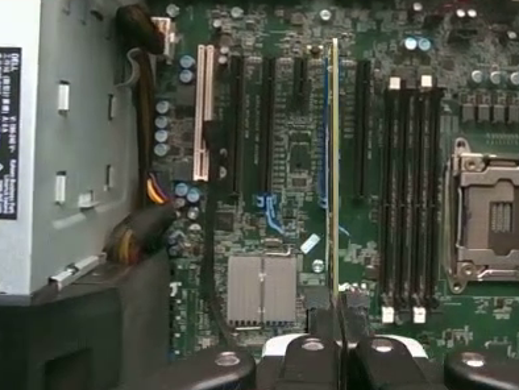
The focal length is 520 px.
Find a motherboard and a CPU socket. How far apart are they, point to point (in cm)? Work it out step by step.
Motherboard: pixel (393, 153), depth ≈ 34.3 cm
CPU socket: pixel (501, 196), depth ≈ 34.4 cm
Offset in the image plane ≈ 7.8 cm
Depth offset = 34.4 - 34.3 = 0.1 cm
Total distance = √(offset in the image plane² + depth offset²) = √(7.8² + 0.1²) = 7.8 cm
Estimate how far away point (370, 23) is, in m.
0.35
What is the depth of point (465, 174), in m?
0.34
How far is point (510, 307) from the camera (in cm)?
34.6
